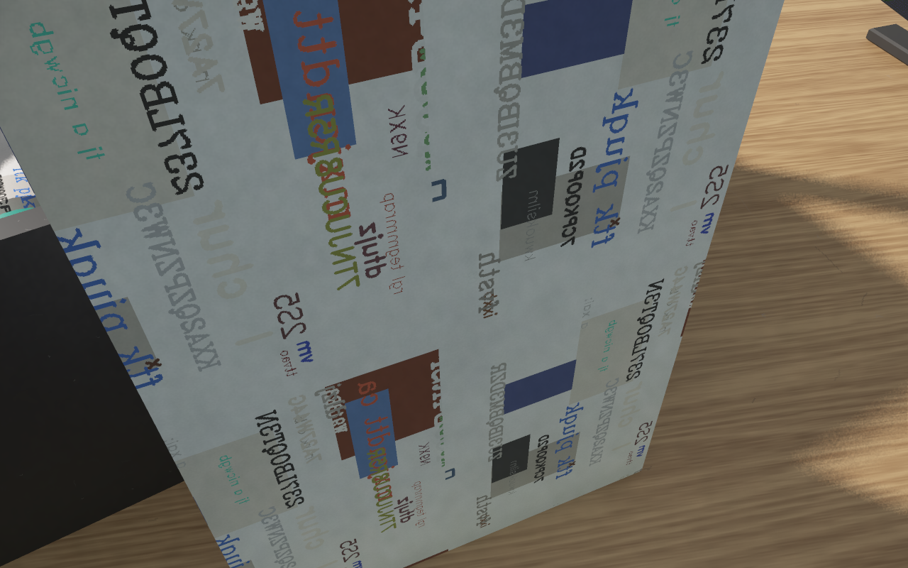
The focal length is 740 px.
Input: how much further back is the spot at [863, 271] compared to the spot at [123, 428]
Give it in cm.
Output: approx. 14.3cm
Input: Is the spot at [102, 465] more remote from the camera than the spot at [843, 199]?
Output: no
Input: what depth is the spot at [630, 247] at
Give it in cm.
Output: approx. 24.9cm
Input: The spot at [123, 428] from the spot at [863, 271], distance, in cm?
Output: approx. 44.2cm
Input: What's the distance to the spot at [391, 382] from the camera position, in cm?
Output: approx. 24.5cm
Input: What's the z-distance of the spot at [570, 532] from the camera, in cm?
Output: approx. 35.2cm
